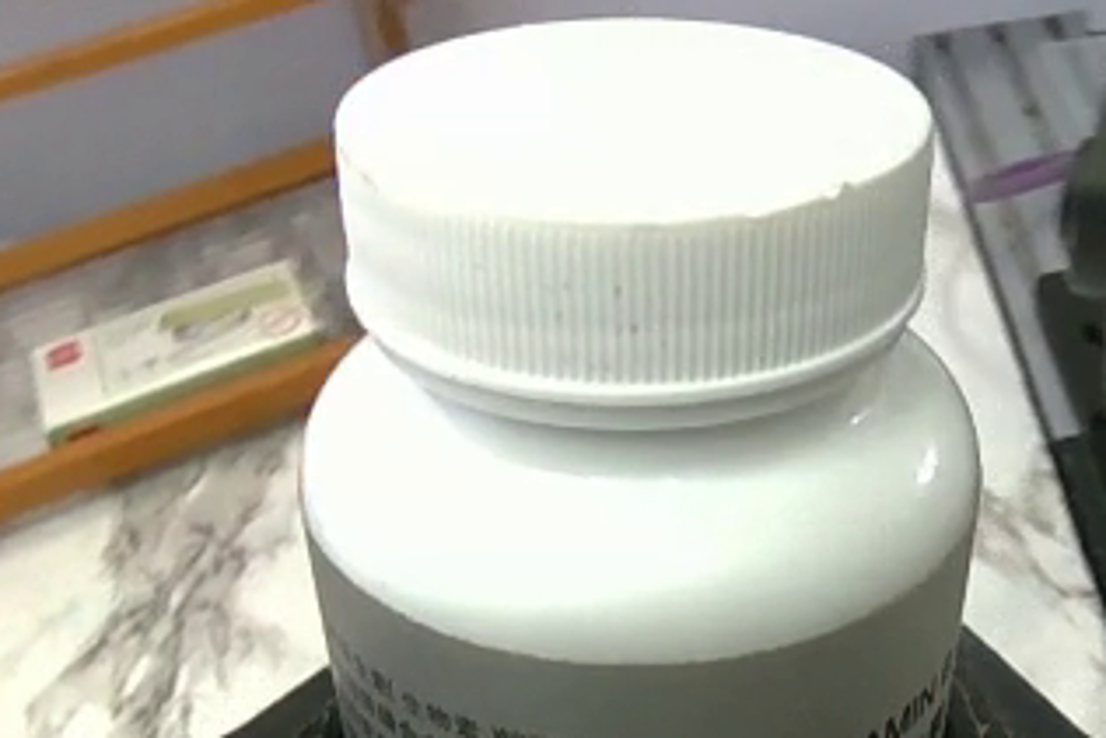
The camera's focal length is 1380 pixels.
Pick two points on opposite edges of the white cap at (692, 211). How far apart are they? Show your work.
Real size ≈ 3.5 cm
Opposite edges: (344, 211), (925, 211)
Size in pixels = 925 - 344 = 581 px
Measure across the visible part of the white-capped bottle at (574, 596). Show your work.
Real size ≈ 4.4 cm
Opposite edges: (320, 596), (960, 596)
Size in pixels = 960 - 320 = 640 px
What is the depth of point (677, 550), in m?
0.084
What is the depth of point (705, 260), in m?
0.075
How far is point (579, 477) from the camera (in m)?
0.084
